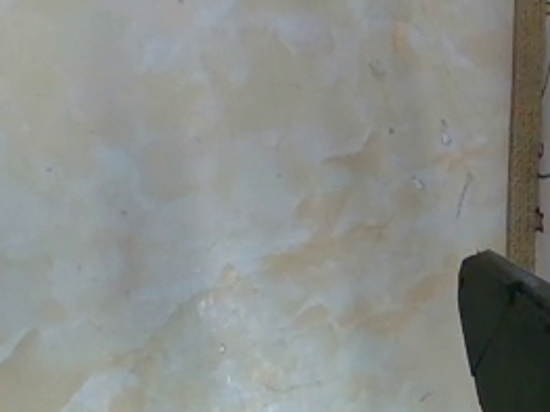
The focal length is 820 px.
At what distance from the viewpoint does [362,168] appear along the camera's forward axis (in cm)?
31.4

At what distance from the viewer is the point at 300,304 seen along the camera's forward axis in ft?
0.971

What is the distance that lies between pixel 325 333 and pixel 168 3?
0.132 m

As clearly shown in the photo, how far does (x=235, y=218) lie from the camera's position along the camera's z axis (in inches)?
11.42

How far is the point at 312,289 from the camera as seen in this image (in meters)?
0.299

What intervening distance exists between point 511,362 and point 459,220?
0.691ft

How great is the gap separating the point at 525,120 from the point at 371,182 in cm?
7.6

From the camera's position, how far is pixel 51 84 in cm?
26.8

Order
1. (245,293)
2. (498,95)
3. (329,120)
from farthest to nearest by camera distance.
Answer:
1. (498,95)
2. (329,120)
3. (245,293)

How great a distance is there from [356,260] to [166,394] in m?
0.087

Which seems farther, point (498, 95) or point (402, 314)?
point (498, 95)

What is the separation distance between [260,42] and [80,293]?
11.4 cm

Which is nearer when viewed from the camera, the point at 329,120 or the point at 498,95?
the point at 329,120

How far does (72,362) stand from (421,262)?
0.138 metres

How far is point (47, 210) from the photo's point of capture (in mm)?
263

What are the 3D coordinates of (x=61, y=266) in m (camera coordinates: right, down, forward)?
(-0.069, 0.020, 0.262)

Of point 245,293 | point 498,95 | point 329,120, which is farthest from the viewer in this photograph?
point 498,95

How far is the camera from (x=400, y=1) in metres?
0.333

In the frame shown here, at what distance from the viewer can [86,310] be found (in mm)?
264

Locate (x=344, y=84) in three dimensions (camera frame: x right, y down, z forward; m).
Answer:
(0.026, -0.047, 0.316)

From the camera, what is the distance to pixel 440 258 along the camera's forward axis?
1.061ft

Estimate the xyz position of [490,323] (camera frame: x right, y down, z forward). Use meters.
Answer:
(0.034, 0.019, 0.134)

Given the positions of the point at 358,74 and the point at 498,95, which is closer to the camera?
the point at 358,74
